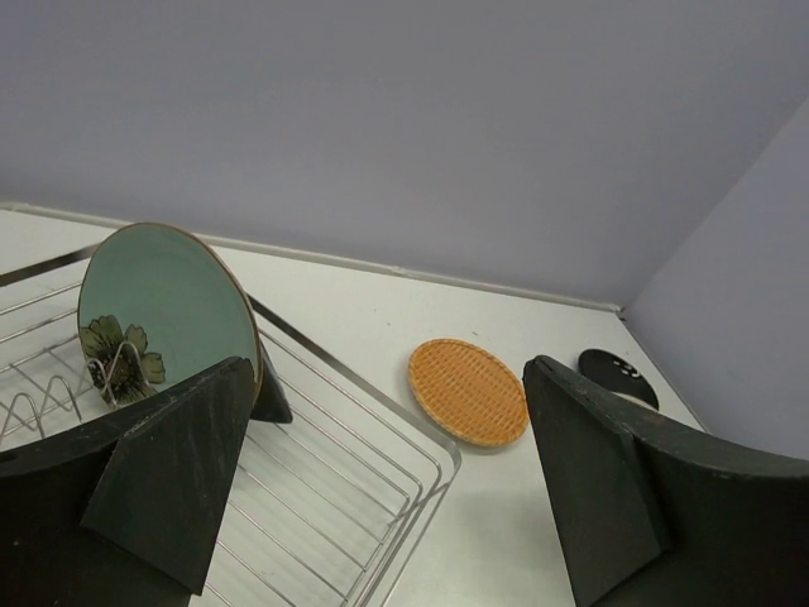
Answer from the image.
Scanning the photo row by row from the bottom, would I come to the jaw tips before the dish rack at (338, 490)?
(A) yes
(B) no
(B) no
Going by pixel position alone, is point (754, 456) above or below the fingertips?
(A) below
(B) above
(A) below
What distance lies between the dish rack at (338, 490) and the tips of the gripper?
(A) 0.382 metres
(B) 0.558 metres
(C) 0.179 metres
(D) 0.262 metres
(A) 0.382 metres
